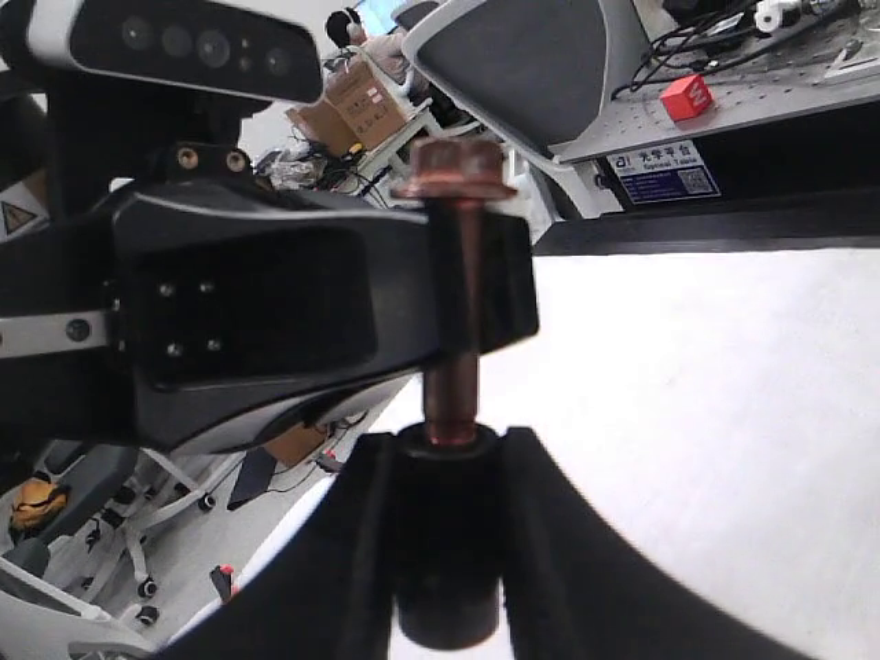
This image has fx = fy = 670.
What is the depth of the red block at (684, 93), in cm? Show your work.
Actual span ≈ 4.1 cm
Opposite edges: (678, 80), (696, 117)
Apparent span = √((696 − 678)² + (117 − 80)²) = 41 px
Depth = focal length × actual span / apparent span = 670 × 4.1 / 41 = 67.0 cm
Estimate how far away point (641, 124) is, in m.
0.729
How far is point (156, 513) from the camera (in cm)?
242.1
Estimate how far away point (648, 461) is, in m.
0.429
